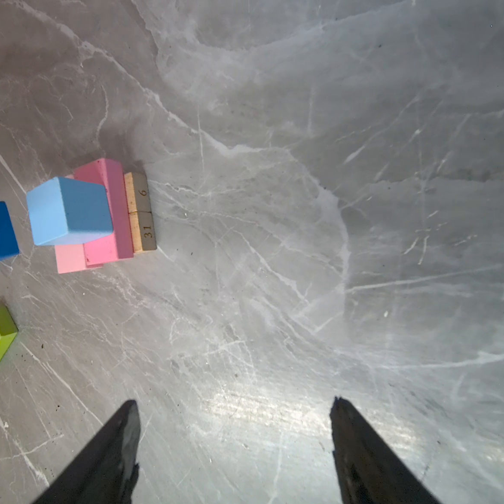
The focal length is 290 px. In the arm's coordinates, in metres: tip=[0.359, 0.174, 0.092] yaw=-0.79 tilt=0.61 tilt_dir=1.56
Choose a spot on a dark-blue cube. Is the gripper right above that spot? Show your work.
Dark-blue cube: pixel (0, 245)
Where the gripper would land: (293, 338)
Error right in the picture ≈ -0.150 m
Error up in the picture ≈ 0.050 m
Picture right, in the arm's axes = (cos(yaw), sin(yaw)) = (cos(-0.79), sin(-0.79)) = (0.704, -0.710)
Picture up, in the arm's axes = (-sin(yaw), cos(yaw)) = (0.710, 0.704)
Move = error right × picture right + error up × picture up = -0.150 × (0.704, -0.710) + 0.050 × (0.710, 0.704) = (-0.070, 0.142) m
Target = tip + move = (0.359, 0.174) + (-0.070, 0.142) = (0.289, 0.316) m
Distance to move = √((-0.070)² + 0.142²) = 0.158 m
Lined up (within 0.02 m)? 0.158 ≥ 0.02, so no
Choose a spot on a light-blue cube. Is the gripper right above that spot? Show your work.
Light-blue cube: pixel (69, 212)
Where the gripper would land: (293, 338)
Error right in the picture ≈ -0.105 m
Error up in the picture ≈ 0.067 m
Picture right, in the arm's axes = (cos(yaw), sin(yaw)) = (cos(-0.79), sin(-0.79)) = (0.704, -0.710)
Picture up, in the arm's axes = (-sin(yaw), cos(yaw)) = (0.710, 0.704)
Move = error right × picture right + error up × picture up = -0.105 × (0.704, -0.710) + 0.067 × (0.710, 0.704) = (-0.026, 0.122) m
Target = tip + move = (0.359, 0.174) + (-0.026, 0.122) = (0.333, 0.296) m
Distance to move = √((-0.026)² + 0.122²) = 0.125 m
Lined up (within 0.02 m)? 0.125 ≥ 0.02, so no
